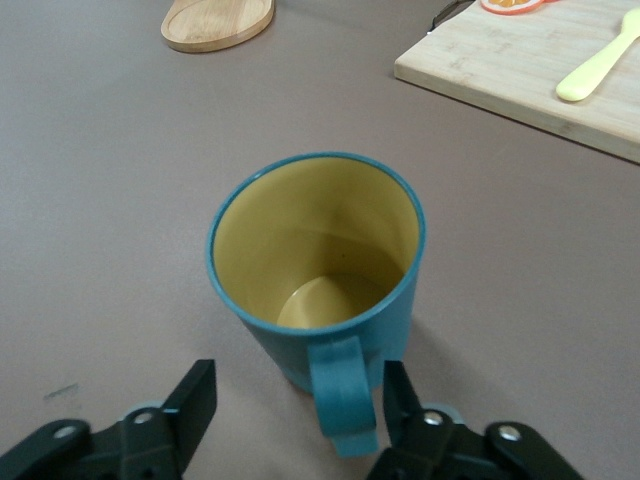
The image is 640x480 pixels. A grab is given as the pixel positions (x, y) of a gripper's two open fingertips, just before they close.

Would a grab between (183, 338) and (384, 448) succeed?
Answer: No

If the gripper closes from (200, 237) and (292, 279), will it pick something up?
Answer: Yes

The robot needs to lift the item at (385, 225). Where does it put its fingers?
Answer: [[206, 307], [402, 401]]

